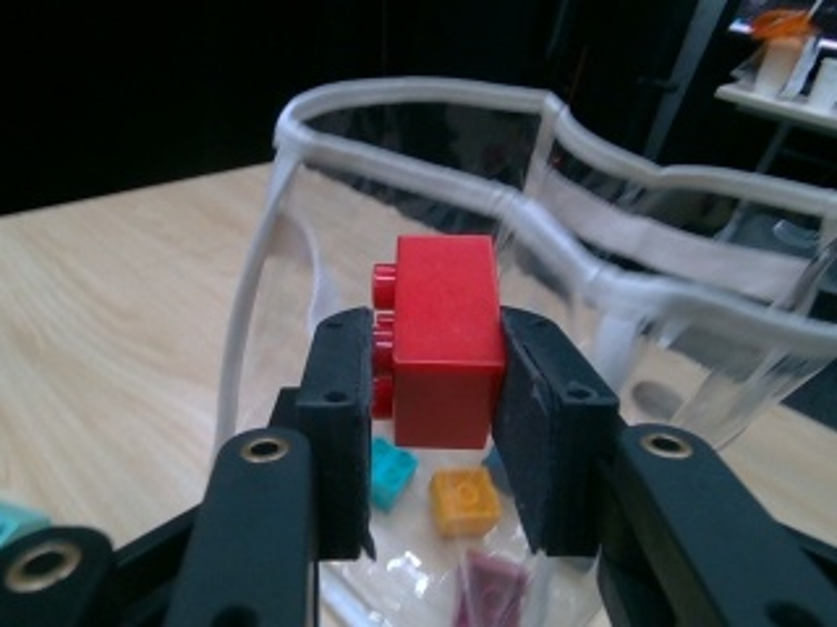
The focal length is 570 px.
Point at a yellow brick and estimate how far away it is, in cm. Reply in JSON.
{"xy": [461, 489], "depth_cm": 31.8}
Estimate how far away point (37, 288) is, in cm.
45.6
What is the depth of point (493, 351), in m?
0.096
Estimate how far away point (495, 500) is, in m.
0.316
